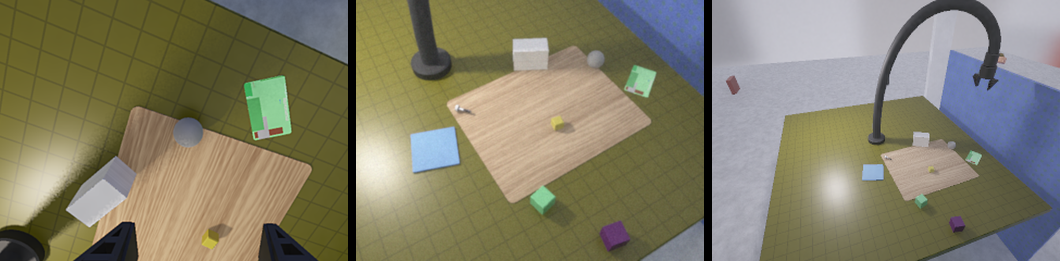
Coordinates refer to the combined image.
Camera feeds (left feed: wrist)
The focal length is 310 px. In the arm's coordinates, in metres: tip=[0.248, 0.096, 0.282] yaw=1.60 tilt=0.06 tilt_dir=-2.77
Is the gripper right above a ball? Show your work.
Ball: at (188, 132)
Where the gripper would land: (208, 61)
Offset right in the image ≈ -0.022 m
Offset up in the image ≈ -0.084 m
Image right, in the arm's axes = (cos(yaw), sin(yaw)) = (cos(1.60), sin(1.60)) = (-0.029, 1.000)
Image up, in the arm's axes = (-sin(yaw), cos(yaw)) = (-1.000, -0.029)
Move = offset right · image right + offset up · image up = -0.022 · (-0.029, 1.000) + (-0.084) · (-1.000, -0.029) = (0.085, -0.020) m
Target = tip + move = (0.248, 0.096) + (0.085, -0.020) = (0.333, 0.076) m
Length of the move = √(0.085² + (-0.020)²) = 0.087 m
Lined up (within 0.02 m)? 0.087 ≥ 0.02, so no
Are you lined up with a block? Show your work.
Block: at (101, 191)
Where the gripper would land: (208, 61)
Offset right in the image ≈ -0.134 m
Offset up in the image ≈ -0.165 m
Image right, in the arm's axes = (cos(yaw), sin(yaw)) = (cos(1.60), sin(1.60)) = (-0.029, 1.000)
Image up, in the arm's axes = (-sin(yaw), cos(yaw)) = (-1.000, -0.029)
Move = offset right · image right + offset up · image up = -0.134 · (-0.029, 1.000) + (-0.165) · (-1.000, -0.029) = (0.169, -0.129) m
Target = tip + move = (0.248, 0.096) + (0.169, -0.129) = (0.417, -0.033) m
Length of the move = √(0.169² + (-0.129)²) = 0.213 m
Lined up (within 0.02 m)? 0.213 ≥ 0.02, so no
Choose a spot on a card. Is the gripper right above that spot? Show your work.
Card: at (268, 107)
Where the gripper would land: (208, 61)
Offset right in the image ≈ 0.084 m
Offset up in the image ≈ -0.060 m
Image right, in the arm's axes = (cos(yaw), sin(yaw)) = (cos(1.60), sin(1.60)) = (-0.029, 1.000)
Image up, in the arm's axes = (-sin(yaw), cos(yaw)) = (-1.000, -0.029)
Move = offset right · image right + offset up · image up = 0.084 · (-0.029, 1.000) + (-0.060) · (-1.000, -0.029) = (0.058, 0.086) m
Target = tip + move = (0.248, 0.096) + (0.058, 0.086) = (0.306, 0.182) m
Length of the move = √(0.058² + 0.086²) = 0.104 m
Lined up (within 0.02 m)? 0.104 ≥ 0.02, so no
